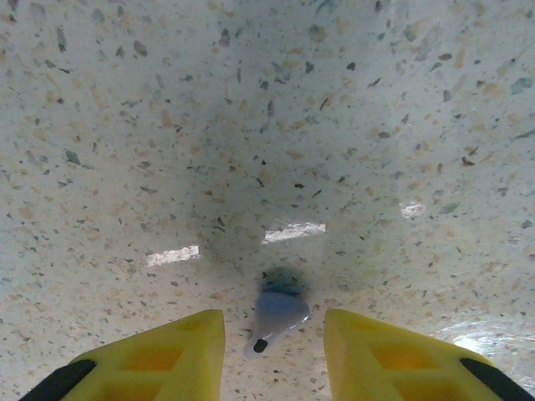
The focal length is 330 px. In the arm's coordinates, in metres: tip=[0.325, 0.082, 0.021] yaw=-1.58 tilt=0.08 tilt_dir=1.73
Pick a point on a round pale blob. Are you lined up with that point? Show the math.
Round pale blob: at (279, 312)
Where the gripper would land: (273, 325)
Offset right in the picture ≈ 0.002 m
Offset up in the picture ≈ 0.004 m
Picture right, in the arm's axes = (cos(yaw), sin(yaw)) = (cos(-1.58), sin(-1.58)) = (-0.009, -1.000)
Picture up, in the arm's axes = (-sin(yaw), cos(yaw)) = (1.000, -0.009)
Move = offset right × picture right + offset up × picture up = 0.002 × (-0.009, -1.000) + 0.004 × (1.000, -0.009) = (0.004, -0.002) m
New position = tip + move = (0.325, 0.082) + (0.004, -0.002) = (0.329, 0.080) m
Distance to move = √(0.004² + (-0.002)²) = 0.004 m
Lined up (within 0.02 m)? 0.004 < 0.02, so yes
